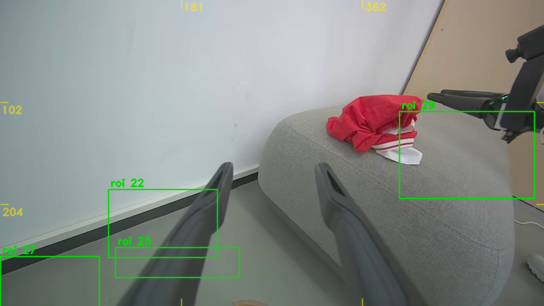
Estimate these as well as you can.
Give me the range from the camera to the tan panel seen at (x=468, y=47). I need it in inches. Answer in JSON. {"estimate_in": 38.8}
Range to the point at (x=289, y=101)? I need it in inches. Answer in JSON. {"estimate_in": 28.7}
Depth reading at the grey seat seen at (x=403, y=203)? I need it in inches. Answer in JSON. {"estimate_in": 14.4}
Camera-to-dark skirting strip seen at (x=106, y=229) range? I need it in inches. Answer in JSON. {"estimate_in": 19.9}
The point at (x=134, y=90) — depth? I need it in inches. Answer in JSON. {"estimate_in": 16.0}
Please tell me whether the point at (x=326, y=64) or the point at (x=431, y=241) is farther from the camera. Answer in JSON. {"estimate": "point at (x=326, y=64)"}
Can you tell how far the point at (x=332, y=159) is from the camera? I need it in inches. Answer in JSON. {"estimate_in": 17.6}
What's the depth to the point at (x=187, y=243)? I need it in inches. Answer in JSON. {"estimate_in": 2.7}
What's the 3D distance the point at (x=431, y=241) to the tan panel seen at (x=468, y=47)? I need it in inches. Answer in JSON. {"estimate_in": 48.0}
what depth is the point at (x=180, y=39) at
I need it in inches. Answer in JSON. {"estimate_in": 16.3}
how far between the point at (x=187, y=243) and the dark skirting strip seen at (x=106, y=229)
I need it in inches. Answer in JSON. {"estimate_in": 23.8}
